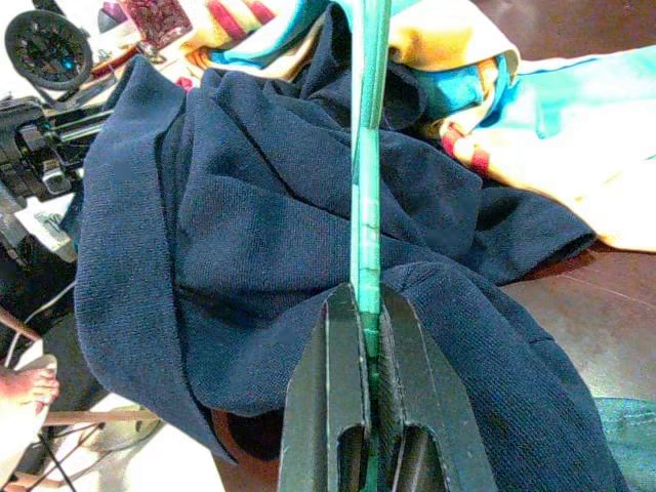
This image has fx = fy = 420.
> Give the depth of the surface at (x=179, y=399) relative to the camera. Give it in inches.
6.3
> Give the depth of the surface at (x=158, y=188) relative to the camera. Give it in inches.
7.2
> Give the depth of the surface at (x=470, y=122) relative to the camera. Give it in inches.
11.3
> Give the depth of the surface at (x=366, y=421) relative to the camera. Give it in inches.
2.6
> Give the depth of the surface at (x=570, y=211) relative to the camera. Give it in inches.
9.7
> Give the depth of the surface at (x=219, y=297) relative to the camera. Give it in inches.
6.9
